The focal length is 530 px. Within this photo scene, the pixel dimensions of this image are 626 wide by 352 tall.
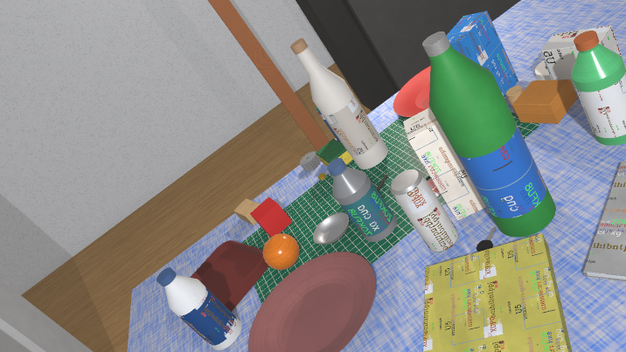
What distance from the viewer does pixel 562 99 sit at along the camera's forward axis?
2.885 feet

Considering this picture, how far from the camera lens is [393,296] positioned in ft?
2.627

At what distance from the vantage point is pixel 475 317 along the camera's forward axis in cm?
65.6

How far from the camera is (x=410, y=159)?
3.490ft

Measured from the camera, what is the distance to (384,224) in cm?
90.9

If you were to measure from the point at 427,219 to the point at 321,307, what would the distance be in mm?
236

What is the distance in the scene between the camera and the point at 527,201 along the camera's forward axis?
705 millimetres

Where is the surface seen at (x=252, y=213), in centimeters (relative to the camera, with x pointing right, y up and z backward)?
(-13.0, -8.1, -115.3)

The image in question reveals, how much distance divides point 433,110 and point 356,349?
358 mm

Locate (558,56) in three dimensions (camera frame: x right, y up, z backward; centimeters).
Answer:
(42.1, 20.6, -88.9)

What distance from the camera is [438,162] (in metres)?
0.787

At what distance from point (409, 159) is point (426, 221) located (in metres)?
0.307

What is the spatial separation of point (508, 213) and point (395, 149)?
1.409 feet

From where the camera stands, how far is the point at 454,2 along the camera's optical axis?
7.521 ft

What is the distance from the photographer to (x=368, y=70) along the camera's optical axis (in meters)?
2.840

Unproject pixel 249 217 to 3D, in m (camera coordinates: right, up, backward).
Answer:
(-0.144, -0.094, -1.224)
